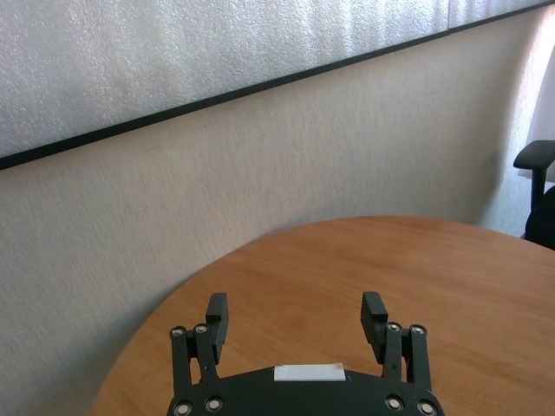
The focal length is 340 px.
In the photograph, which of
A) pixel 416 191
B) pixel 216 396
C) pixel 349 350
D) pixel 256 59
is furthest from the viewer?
pixel 416 191

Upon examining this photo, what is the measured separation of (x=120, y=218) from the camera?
443 millimetres

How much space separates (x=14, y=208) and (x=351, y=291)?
15.87 inches

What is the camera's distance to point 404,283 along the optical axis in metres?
0.433

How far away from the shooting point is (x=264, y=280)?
491 millimetres

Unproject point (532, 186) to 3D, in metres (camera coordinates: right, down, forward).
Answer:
(0.864, -0.083, 1.122)

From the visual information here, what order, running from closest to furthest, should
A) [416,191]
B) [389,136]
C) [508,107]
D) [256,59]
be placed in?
1. [256,59]
2. [389,136]
3. [416,191]
4. [508,107]

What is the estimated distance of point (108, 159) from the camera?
1.356 feet

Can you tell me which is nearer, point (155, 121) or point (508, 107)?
point (155, 121)

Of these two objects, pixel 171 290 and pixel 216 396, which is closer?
pixel 216 396

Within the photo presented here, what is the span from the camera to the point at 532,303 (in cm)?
37.1

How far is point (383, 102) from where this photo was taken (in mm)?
698

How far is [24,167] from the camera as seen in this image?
0.361 m

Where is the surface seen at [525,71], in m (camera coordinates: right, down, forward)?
(0.809, -0.450, 1.081)

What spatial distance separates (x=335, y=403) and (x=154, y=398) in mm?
324

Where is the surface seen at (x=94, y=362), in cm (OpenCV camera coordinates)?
(-25.2, 21.2, 47.3)

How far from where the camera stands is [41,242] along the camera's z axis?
392 mm

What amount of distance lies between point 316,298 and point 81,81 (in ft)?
1.212

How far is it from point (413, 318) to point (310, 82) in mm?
396

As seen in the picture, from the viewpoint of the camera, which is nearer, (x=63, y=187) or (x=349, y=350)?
(x=349, y=350)

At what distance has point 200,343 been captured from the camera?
5.29 inches

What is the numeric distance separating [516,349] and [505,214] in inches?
48.65

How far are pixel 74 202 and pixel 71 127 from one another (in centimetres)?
9.1
